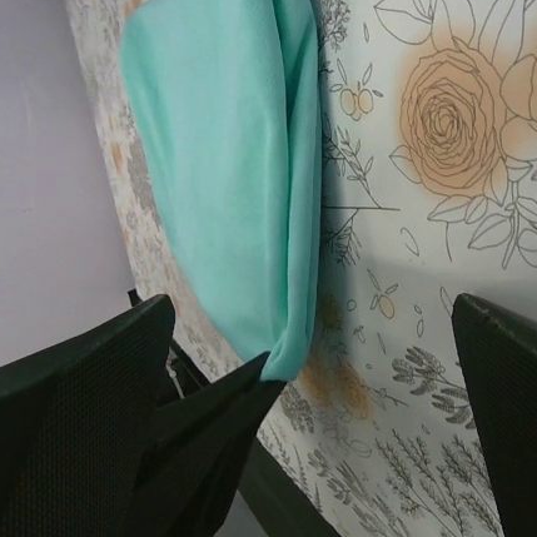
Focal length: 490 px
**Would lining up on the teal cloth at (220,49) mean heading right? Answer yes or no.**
no

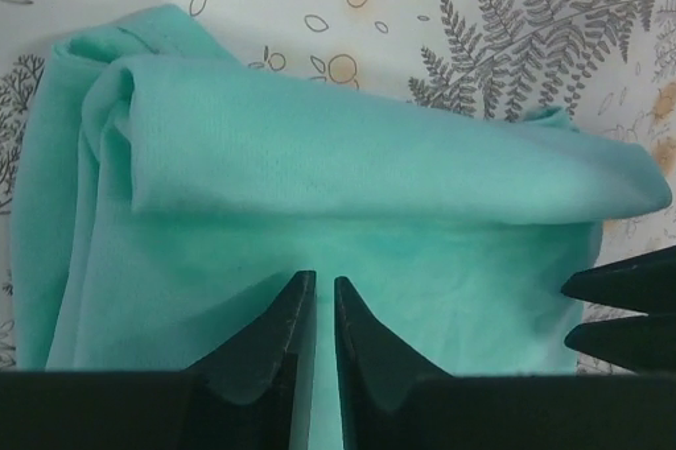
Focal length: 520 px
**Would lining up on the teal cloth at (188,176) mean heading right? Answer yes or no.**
no

